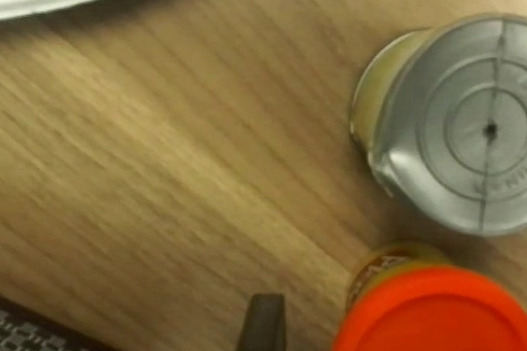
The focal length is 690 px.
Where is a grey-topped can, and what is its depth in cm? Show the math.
Position in the image: (473, 105)
Edge pixels: (452, 24), (503, 233)
Size in pixels = √((503 - 452)² + (233 - 24)²) = 215 px
Physical size ≈ 4.4 cm
Depth = focal length · physical size / size in pixels = 690 · 4.4 / 215 = 14.1 cm
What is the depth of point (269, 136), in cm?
20.0
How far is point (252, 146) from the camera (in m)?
0.20
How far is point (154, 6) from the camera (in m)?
0.19
